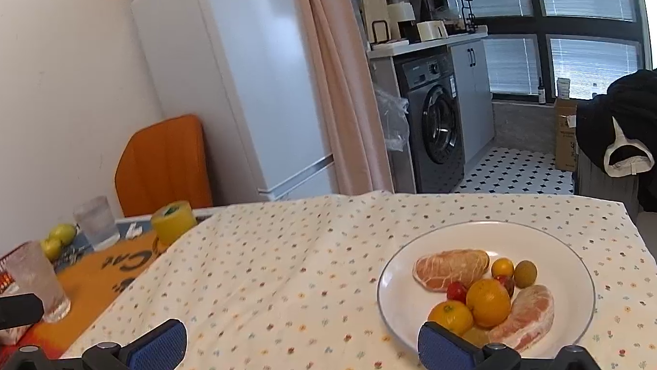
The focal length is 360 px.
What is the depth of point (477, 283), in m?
0.289
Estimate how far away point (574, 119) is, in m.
1.703
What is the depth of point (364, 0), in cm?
139.4
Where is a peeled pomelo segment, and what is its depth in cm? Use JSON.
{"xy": [531, 318], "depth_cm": 25.4}
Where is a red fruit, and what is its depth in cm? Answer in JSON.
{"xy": [455, 291], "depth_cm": 31.1}
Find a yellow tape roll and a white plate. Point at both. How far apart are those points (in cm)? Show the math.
Yellow tape roll: pixel (172, 219), depth: about 61.9 cm
White plate: pixel (404, 300), depth: about 33.2 cm
Offset in the image plane: about 34.0 cm
Depth offset = 61.9 - 33.2 = 28.7 cm
Straight-line distance = sqrt(offset in the image plane^2 + depth offset^2) = sqrt(34.0^2 + 28.7^2) = 44.5 cm
